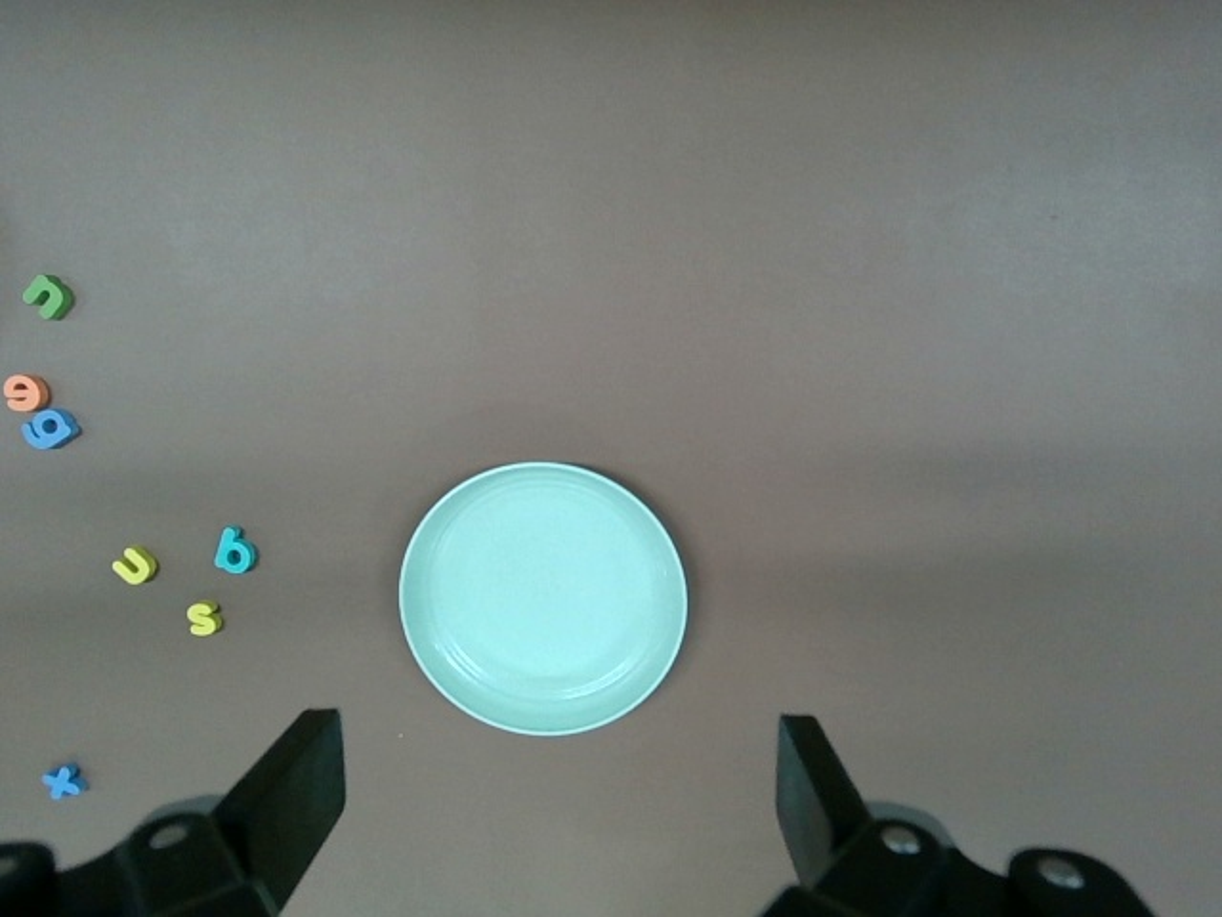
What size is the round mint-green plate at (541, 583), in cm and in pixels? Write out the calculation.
Real size ≈ 19.8 cm
Edge pixels: (400, 598), (686, 598)
Size in pixels = 686 − 400 = 286 px
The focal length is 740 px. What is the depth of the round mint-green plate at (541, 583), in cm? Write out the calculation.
Depth = focal length × real size / size in pixels = 740 × 19.8 / 286 = 51.2 cm
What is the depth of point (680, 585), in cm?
50.1
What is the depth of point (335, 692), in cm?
55.4
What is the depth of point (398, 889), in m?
0.585
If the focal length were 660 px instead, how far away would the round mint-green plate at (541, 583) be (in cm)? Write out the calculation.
Depth = focal length × real size / size in pixels = 660 × 19.8 / 286 = 45.7 cm
